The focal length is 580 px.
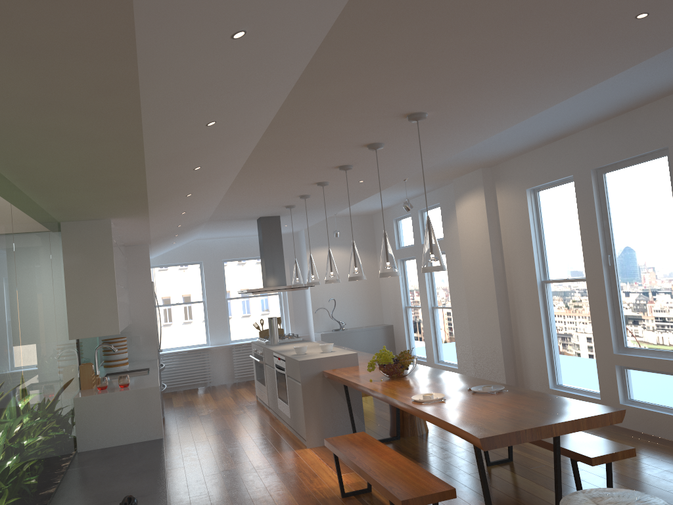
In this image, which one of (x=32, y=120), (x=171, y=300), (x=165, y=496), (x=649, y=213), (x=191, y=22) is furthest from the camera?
(x=171, y=300)

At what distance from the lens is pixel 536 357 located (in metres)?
6.31

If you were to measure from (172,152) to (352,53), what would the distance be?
118cm

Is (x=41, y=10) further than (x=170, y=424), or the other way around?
(x=170, y=424)

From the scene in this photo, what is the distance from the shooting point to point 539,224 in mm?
6237

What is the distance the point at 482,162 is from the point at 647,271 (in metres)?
2.19

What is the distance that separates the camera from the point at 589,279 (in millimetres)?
5457

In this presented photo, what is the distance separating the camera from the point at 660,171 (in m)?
4.71

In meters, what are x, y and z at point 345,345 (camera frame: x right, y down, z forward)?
(0.15, 1.56, 9.80)

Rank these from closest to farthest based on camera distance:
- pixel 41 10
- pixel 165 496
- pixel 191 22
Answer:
pixel 41 10
pixel 191 22
pixel 165 496

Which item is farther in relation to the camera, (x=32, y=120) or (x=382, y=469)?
(x=382, y=469)

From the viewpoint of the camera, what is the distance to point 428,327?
8.79 metres

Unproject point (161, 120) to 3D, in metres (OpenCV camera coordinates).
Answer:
(-0.75, -0.57, 2.51)

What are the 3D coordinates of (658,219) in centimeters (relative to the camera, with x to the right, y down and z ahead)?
(263, -27, 476)

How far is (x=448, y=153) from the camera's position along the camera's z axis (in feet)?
16.2

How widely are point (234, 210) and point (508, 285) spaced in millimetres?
3324

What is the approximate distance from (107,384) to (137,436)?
0.54m

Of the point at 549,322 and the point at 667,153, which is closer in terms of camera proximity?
the point at 667,153

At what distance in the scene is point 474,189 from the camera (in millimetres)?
7013

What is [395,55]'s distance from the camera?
2.65 m

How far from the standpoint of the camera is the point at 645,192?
486cm

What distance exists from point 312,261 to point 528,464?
2984mm

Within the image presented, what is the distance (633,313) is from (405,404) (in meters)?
2.54
